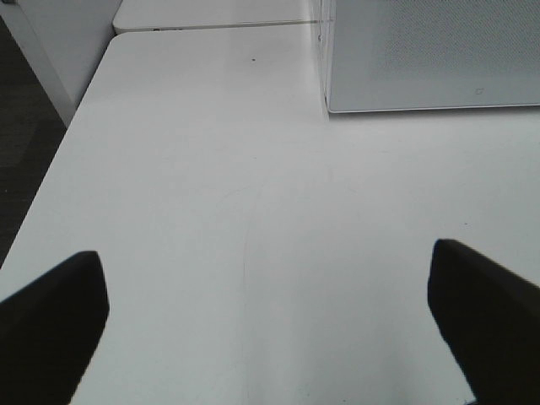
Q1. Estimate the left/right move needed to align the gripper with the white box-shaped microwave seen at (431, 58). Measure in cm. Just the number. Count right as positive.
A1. 18.6

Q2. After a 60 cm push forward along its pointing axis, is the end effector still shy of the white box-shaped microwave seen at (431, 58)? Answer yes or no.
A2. No.

